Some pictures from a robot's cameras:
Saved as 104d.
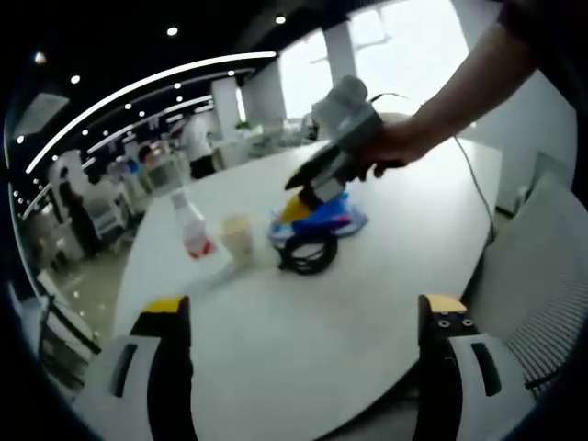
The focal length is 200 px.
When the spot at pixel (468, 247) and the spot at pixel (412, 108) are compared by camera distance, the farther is the spot at pixel (412, 108).
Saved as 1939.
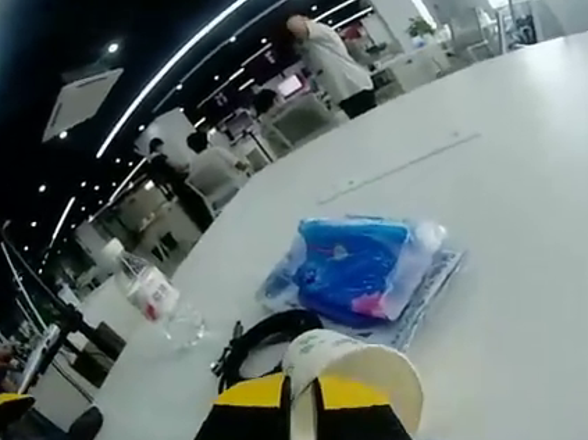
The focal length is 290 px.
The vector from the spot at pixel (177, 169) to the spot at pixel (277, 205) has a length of 119 in.
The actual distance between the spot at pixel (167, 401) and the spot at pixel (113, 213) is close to 225 in.
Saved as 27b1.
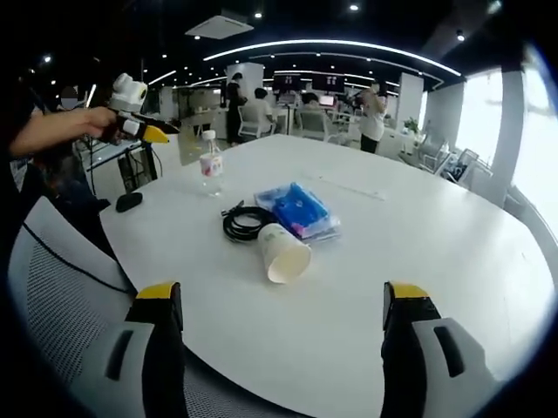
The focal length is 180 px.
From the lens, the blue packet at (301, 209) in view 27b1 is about 15 in away.
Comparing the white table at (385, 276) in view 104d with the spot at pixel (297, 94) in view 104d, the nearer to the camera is the white table at (385, 276) in view 104d.
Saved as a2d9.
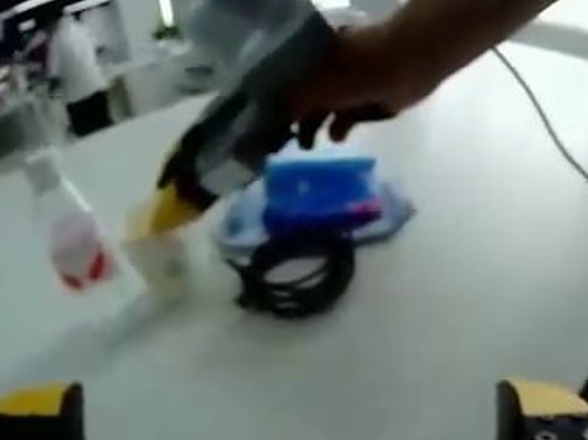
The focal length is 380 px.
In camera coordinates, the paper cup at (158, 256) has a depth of 12 in.
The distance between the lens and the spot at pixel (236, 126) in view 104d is 131 in.
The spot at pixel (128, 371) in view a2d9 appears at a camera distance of 11 in.
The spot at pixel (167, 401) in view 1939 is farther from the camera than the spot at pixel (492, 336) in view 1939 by 6 in.
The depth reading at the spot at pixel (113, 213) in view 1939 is 193 in.
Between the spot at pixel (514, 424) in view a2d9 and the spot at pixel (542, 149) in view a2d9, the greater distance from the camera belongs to the spot at pixel (542, 149) in view a2d9.
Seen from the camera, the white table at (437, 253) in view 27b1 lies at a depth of 12 in.
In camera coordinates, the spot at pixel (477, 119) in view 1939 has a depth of 16 in.
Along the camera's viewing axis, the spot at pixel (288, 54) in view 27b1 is 160 in out.
